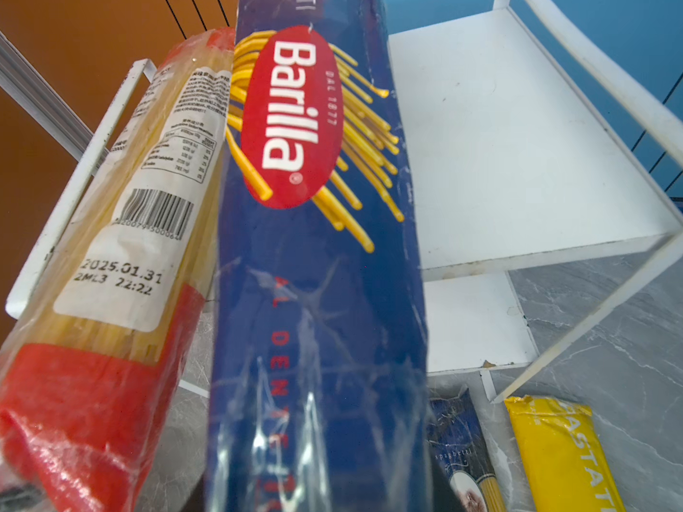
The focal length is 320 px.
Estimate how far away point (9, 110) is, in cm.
55.3
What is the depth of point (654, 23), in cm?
32.8
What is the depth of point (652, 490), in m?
0.33
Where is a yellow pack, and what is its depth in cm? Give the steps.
Pixel: (573, 488)
Edges: (528, 478), (604, 455)
Size in pixels = √((604 - 528)² + (478 - 455)²) = 79 px
Actual size ≈ 7.9 cm
Distance = focal length · actual size / size in pixels = 320 · 7.9 / 79 = 32.0 cm
